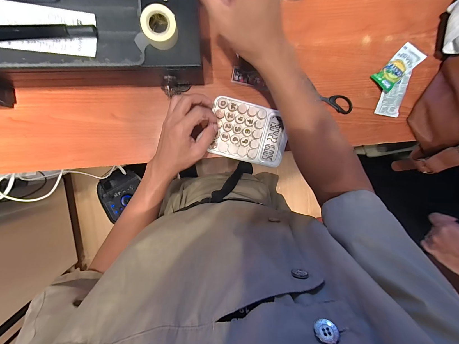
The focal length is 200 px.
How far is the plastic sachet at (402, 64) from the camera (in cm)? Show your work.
Opposite edges: (378, 85), (417, 48)
Actual size: about 11.3 cm
Size in pixels = sqrt((417 - 378)^2 + (85 - 48)^2) = 54 px
Depth = focal length * actual size / size in pixels = 200 * 11.3 / 54 = 41.9 cm
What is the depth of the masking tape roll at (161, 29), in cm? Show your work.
Opposite edges: (159, 3), (159, 49)
Actual size: about 6.3 cm
Size in pixels = 49 - 3 = 46 px
Depth = focal length * actual size / size in pixels = 200 * 6.3 / 46 = 27.4 cm
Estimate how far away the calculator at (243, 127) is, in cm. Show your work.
Opposite edges: (217, 124), (287, 141)
Actual size: about 13.8 cm
Size in pixels = sqrt((287 - 217)^2 + (141 - 124)^2) = 72 px
Depth = focal length * actual size / size in pixels = 200 * 13.8 / 72 = 38.3 cm
